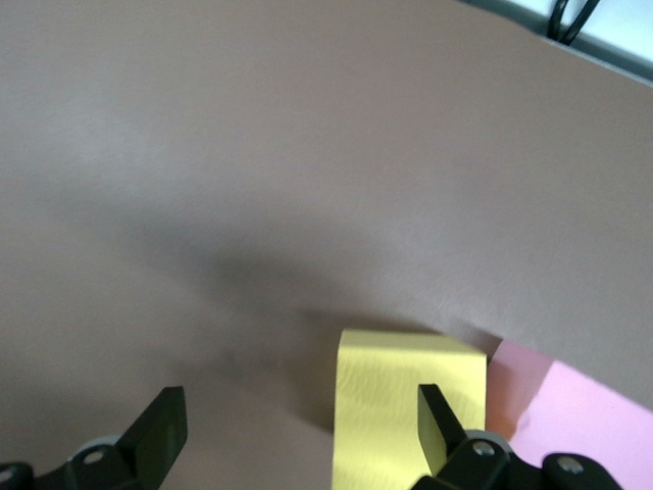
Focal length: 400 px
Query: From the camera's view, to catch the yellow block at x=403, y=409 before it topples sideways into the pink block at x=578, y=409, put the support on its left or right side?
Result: right
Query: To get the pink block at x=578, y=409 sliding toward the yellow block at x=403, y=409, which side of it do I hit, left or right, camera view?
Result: right
